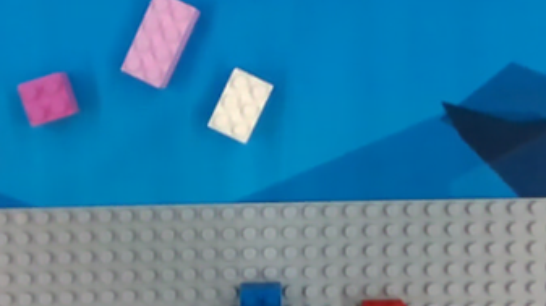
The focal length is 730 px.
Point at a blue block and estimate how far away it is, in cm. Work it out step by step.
Location: (260, 292)
Endpoints: (240, 299), (281, 299)
Size in the image = 281 − 240 = 41 px
Real size ≈ 1.6 cm
Depth = focal length × real size ÷ size in the image = 730 × 1.6 ÷ 41 = 28.5 cm
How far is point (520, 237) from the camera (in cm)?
29.0
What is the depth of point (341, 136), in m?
0.286
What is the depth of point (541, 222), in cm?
29.0
